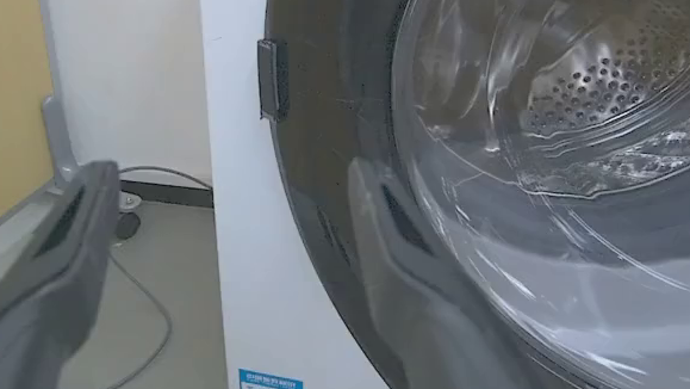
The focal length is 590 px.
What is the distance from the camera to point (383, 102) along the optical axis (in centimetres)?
45.1

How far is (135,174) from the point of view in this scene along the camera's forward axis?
45.86 inches

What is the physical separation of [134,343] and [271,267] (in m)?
0.427

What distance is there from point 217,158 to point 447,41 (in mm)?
210

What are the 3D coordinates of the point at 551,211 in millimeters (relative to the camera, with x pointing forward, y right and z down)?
(509, 164, 13)

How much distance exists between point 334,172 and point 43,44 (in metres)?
0.835

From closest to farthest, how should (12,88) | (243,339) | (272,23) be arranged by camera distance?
(272,23) → (243,339) → (12,88)

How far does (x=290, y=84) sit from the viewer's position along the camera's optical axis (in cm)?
42.2

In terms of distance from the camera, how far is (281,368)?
60.5 cm

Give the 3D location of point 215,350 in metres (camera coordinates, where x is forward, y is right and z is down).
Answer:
(0.848, -0.191, 0.228)

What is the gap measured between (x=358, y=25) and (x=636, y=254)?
0.289 metres

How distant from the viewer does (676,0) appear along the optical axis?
1.403 ft

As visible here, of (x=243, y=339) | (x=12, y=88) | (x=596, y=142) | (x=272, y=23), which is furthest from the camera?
(x=12, y=88)

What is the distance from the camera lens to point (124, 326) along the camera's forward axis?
0.881 meters

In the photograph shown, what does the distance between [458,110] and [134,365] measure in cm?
60.0

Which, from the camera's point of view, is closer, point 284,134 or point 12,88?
point 284,134

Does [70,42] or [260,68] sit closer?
[260,68]

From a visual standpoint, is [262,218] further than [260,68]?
Yes

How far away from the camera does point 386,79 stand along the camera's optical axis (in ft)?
1.455

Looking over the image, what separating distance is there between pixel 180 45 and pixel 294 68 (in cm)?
68.1

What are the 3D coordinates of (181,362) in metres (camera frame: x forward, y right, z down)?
(0.825, -0.234, 0.241)

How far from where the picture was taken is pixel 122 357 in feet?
2.715

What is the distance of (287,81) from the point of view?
1.380 ft
